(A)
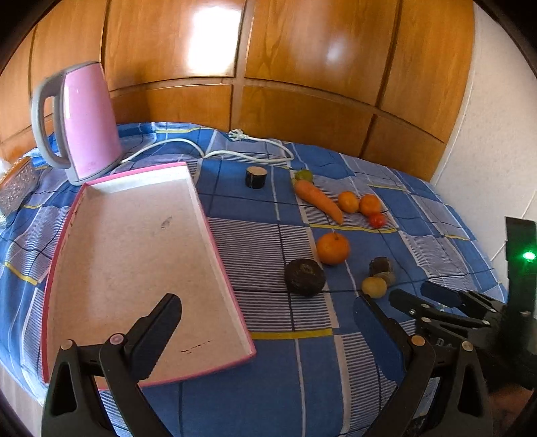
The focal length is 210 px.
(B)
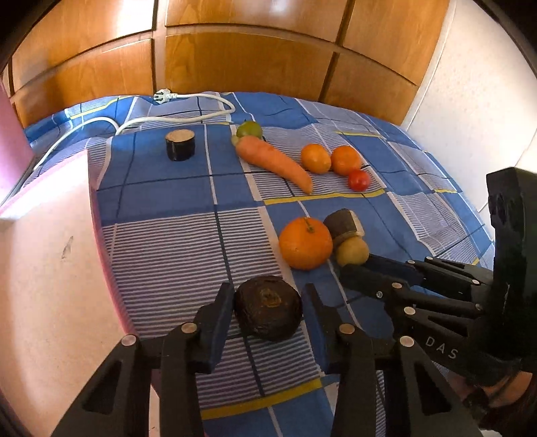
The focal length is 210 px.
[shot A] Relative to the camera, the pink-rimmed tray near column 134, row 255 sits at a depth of one hundred ninety-two millimetres.
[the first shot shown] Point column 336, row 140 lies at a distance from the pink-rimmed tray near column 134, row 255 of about five hundred fifty millimetres.
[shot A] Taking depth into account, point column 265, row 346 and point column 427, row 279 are two hundred forty-one millimetres apart.
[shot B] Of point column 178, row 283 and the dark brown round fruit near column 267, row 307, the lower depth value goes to the dark brown round fruit near column 267, row 307.
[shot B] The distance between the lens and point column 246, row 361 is one hundred six millimetres.
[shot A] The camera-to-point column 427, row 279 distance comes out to two hundred twenty-four millimetres.
